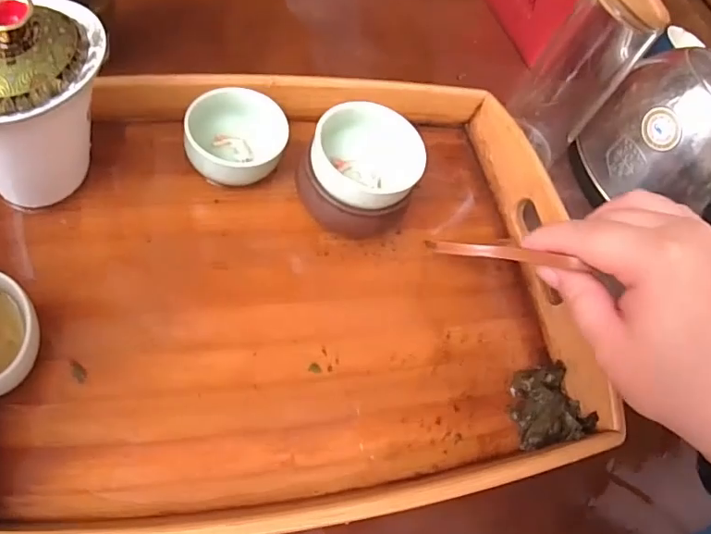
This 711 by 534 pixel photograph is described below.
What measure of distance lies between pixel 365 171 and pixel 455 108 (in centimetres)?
11.3

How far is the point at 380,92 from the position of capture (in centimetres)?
35.1

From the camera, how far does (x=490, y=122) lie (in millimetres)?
374

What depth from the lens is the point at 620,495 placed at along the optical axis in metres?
0.37

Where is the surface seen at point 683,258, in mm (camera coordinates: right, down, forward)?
(122, -3, 186)

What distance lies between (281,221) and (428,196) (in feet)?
0.32

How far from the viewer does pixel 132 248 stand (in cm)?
27.7

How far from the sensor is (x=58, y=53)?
207 millimetres

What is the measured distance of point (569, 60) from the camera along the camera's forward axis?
0.37 m

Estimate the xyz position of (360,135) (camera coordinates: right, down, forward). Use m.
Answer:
(0.003, -0.071, 0.300)

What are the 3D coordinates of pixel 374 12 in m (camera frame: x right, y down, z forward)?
(0.016, -0.210, 0.436)

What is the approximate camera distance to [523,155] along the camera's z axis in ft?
1.15

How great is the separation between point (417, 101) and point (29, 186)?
0.805 feet

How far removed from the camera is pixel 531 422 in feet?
0.95

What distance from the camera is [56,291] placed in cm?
25.4
